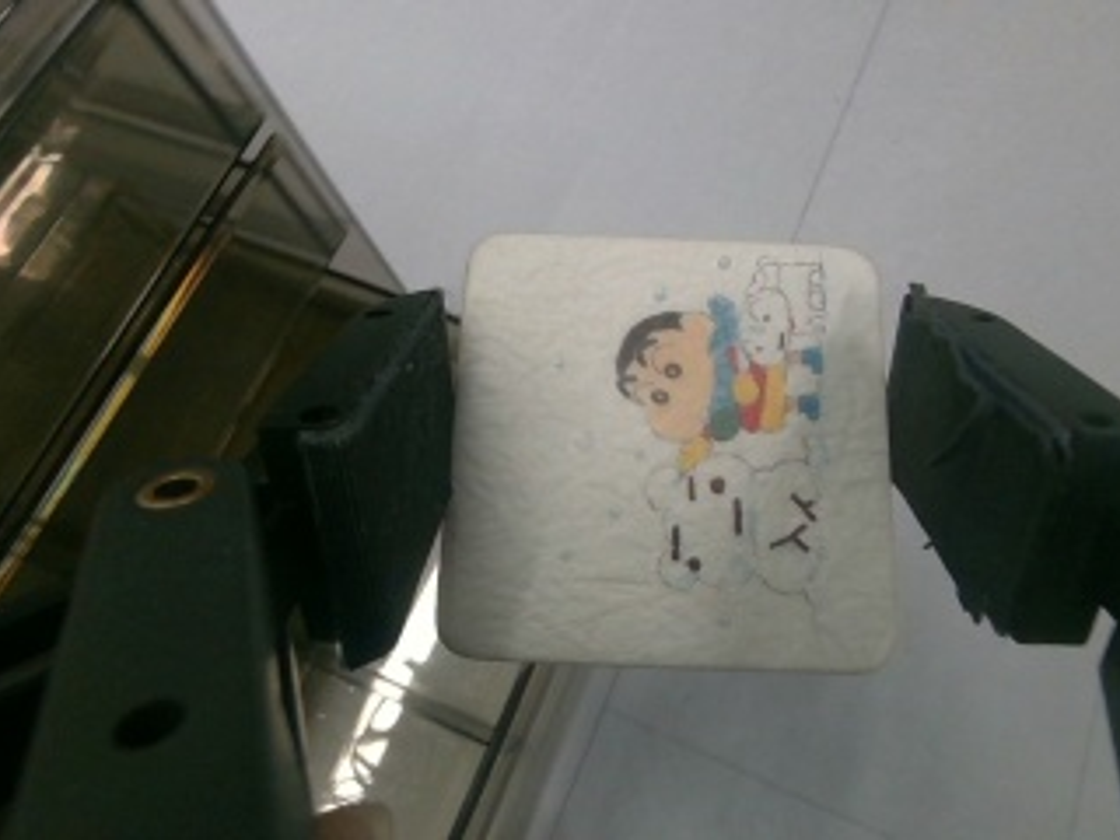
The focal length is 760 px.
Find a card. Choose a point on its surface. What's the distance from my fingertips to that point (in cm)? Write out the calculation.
Where the fingertips would meet: pixel (653, 387), depth ≈ 10.8 cm
Card: pixel (673, 453), depth ≈ 8.9 cm
Ahead = object depth - fingertip depth = 8.9 - 10.8 = -1.9 cm
Right of the fingertips ≈ 0.2 cm
Down from the fingertips ≈ 0.8 cm
Total distance = sqrt(ahead^2 + right^2 + down^2) = sqrt((-1.9)^2 + 0.2^2 + 0.8^2) = 2.1 cm
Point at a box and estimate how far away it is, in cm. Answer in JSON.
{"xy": [71, 278], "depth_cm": 10.8}
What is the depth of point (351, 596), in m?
0.072
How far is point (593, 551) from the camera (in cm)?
8.6
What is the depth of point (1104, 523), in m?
0.069
